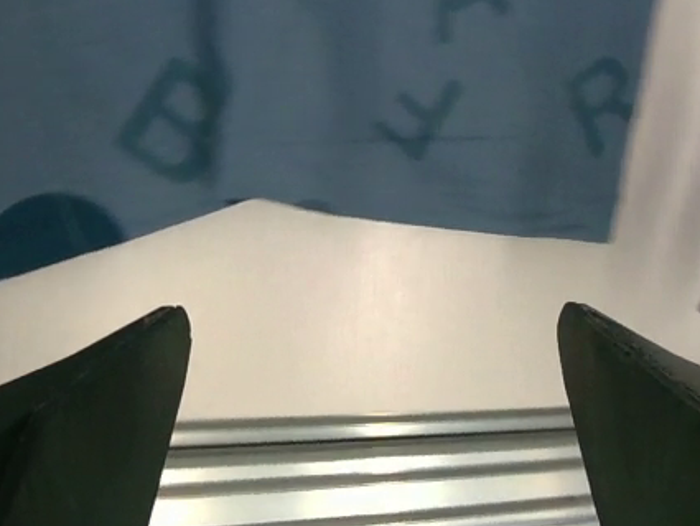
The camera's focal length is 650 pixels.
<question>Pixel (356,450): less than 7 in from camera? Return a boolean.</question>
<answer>False</answer>
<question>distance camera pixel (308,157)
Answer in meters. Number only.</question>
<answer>0.362</answer>
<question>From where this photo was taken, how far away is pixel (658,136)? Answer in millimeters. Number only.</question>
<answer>427</answer>
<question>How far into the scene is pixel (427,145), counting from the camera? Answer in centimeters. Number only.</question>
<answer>38.0</answer>
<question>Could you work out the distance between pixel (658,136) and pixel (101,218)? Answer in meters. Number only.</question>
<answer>0.357</answer>
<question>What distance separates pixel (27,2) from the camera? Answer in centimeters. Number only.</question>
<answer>30.9</answer>
